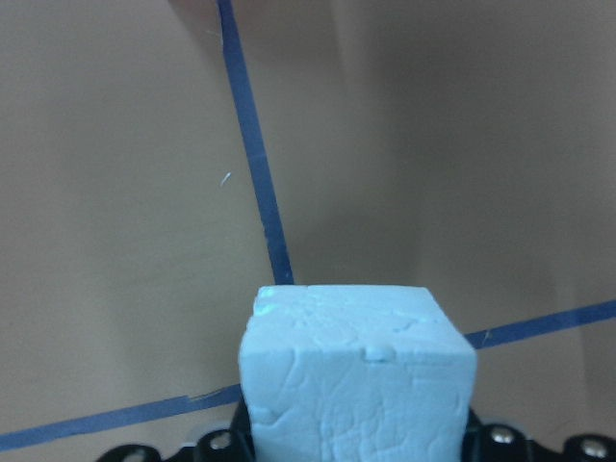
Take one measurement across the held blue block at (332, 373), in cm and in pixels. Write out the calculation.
True span ≈ 5.8 cm
Opposite edges: (240, 373), (475, 373)
Span in the image = 475 - 240 = 235 px
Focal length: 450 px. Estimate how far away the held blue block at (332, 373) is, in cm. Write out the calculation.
Distance = focal length · true span / span in the image = 450 · 5.8 / 235 = 11.1 cm
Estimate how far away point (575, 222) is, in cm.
24.1
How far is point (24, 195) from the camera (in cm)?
22.9
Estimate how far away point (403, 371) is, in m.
0.11
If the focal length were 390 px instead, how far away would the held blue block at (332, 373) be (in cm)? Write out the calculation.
Distance = focal length · true span / span in the image = 390 · 5.8 / 235 = 9.6 cm
